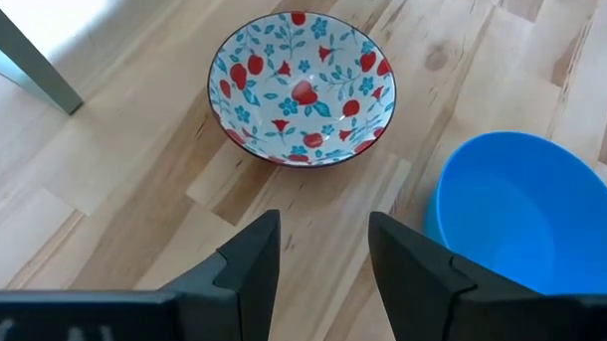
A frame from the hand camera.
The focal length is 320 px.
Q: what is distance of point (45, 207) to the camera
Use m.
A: 0.219 meters
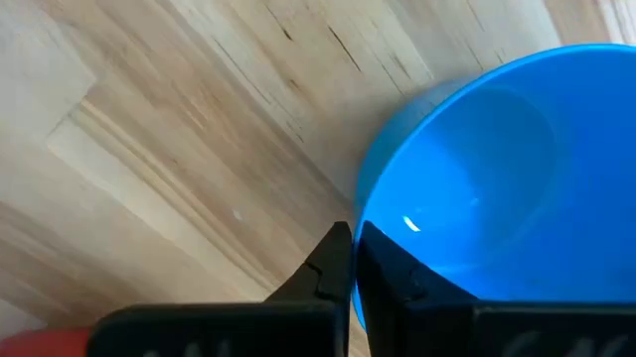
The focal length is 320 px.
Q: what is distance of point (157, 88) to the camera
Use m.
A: 0.120 meters
